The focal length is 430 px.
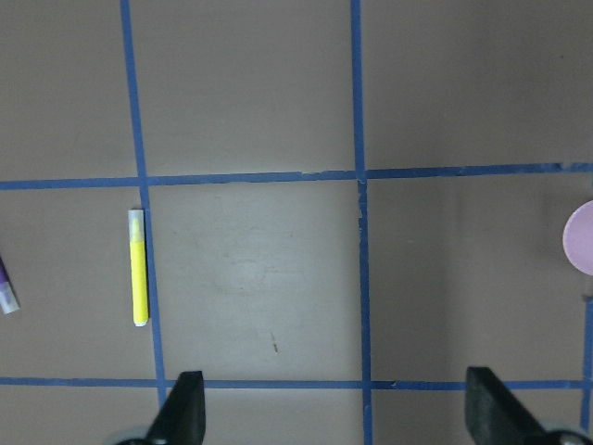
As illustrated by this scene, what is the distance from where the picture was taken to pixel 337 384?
48.9cm

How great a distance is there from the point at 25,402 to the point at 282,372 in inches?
12.96

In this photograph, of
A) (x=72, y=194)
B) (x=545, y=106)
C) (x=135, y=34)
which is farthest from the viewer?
(x=72, y=194)

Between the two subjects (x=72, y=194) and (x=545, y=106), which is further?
(x=72, y=194)

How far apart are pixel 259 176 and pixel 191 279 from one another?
14.2 centimetres

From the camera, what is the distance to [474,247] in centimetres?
45.3

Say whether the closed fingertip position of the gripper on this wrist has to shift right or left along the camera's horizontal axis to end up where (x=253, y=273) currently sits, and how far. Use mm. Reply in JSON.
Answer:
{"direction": "left", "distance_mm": 63}

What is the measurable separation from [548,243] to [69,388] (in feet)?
1.887

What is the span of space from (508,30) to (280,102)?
0.235 meters

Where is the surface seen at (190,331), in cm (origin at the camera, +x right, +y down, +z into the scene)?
(-12.6, 12.4, 49.8)

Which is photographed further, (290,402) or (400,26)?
(290,402)

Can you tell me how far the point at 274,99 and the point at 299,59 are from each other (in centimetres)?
4.8

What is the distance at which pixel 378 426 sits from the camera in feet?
1.614

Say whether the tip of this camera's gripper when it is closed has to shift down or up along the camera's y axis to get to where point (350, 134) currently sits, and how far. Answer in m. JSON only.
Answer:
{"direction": "up", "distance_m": 0.151}

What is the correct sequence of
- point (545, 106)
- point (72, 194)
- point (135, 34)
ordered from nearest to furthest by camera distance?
1. point (545, 106)
2. point (135, 34)
3. point (72, 194)

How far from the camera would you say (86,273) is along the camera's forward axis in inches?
19.70

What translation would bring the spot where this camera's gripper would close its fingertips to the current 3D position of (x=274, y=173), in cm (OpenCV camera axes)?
(-3.9, -11.2, 30.3)

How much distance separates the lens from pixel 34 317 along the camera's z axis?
0.516m

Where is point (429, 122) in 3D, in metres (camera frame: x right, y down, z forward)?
(0.134, -0.104, 0.440)

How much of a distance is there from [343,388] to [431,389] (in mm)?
98

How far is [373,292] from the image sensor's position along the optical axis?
1.544 feet

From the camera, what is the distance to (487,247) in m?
0.452

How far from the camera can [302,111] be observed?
0.451 meters

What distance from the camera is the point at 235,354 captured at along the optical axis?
497mm

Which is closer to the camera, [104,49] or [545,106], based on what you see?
[545,106]

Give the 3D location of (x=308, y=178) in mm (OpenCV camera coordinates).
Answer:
(10, -49, 460)

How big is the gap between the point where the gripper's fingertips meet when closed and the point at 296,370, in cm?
35.0
